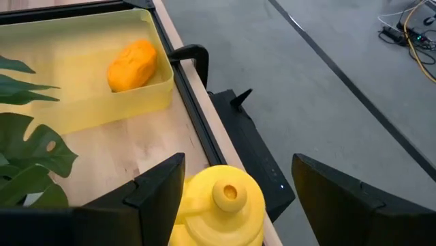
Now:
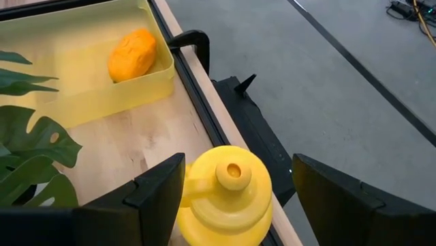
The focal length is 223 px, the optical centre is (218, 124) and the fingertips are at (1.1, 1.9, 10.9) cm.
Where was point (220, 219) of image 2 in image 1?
[213, 238]
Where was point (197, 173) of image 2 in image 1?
[193, 191]
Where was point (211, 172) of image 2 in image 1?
[208, 192]
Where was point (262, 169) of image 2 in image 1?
[257, 192]
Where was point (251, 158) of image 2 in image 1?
[246, 180]
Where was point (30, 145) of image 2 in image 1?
[27, 153]
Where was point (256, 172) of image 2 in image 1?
[251, 195]
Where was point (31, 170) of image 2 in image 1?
[27, 180]
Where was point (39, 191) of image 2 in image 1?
[33, 201]
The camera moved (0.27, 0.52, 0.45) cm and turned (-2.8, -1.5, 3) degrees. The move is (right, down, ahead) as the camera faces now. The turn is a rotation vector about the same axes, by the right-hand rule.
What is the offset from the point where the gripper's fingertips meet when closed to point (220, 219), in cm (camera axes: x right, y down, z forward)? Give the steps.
Match in image 1: (213, 238)
Lens distortion: small
Without the rotation = (213, 238) rotated by (2.8, 1.5, -3) degrees = (224, 225)
Shift in y = 225 - 219 = 6 px, too small to triangulate
Depth: about 11.0 cm
Right of the camera = (x - centre x) * depth / focal length = (220 - 218) * 11.0 / 223 = 0.1 cm
Down from the camera = (y - centre y) * depth / focal length = (219 - 124) * 11.0 / 223 = 4.7 cm
Offset = (right, down, depth) - fingertips = (0.1, 4.7, 11.0) - (1.1, 1.9, 10.9) = (-1.0, 2.8, 0.1) cm
Would closing now pinch that exact spot? no
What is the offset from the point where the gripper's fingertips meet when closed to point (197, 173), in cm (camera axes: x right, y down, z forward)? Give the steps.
Match in image 1: (193, 191)
Lens distortion: small
Without the rotation = (193, 191) rotated by (2.8, 1.5, -3) degrees = (202, 180)
Shift in y = 180 - 173 = 7 px, too small to triangulate
Depth: about 11.7 cm
Right of the camera = (x - centre x) * depth / focal length = (197 - 218) * 11.7 / 223 = -1.1 cm
Down from the camera = (y - centre y) * depth / focal length = (173 - 124) * 11.7 / 223 = 2.6 cm
Offset = (right, down, depth) - fingertips = (-1.1, 2.6, 11.7) - (1.1, 1.9, 10.9) = (-2.2, 0.7, 0.8) cm
Would closing now pinch that exact spot? maybe
